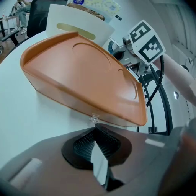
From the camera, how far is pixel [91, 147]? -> 86 mm
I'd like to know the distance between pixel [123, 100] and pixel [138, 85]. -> 94 mm
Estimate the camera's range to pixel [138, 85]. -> 161 mm
